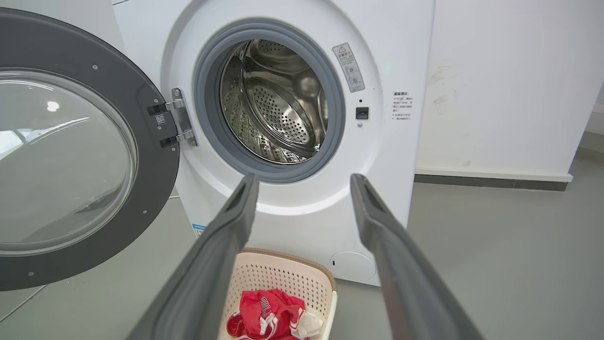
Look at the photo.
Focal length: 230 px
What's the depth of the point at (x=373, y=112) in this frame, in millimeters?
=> 416 millimeters
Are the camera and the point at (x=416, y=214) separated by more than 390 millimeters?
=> yes
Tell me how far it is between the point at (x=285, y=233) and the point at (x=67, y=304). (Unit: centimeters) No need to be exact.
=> 72 centimeters
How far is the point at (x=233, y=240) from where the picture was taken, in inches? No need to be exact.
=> 3 inches
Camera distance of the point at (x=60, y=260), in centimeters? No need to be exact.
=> 42 centimeters
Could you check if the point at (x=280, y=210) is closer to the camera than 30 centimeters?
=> no
